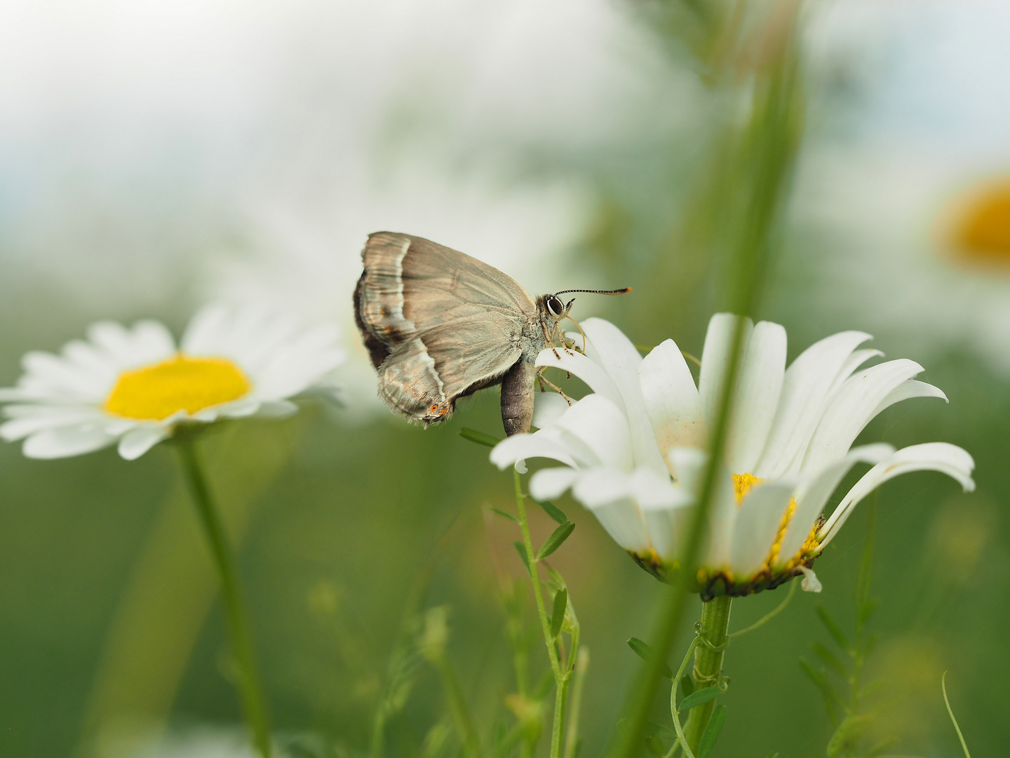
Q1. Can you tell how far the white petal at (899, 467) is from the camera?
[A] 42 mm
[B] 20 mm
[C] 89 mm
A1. C

